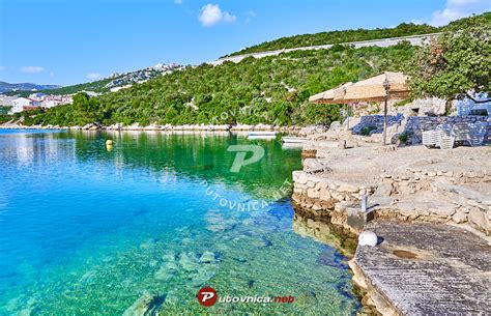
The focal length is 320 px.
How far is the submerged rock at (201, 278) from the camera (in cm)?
519.1
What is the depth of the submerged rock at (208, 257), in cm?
591.8
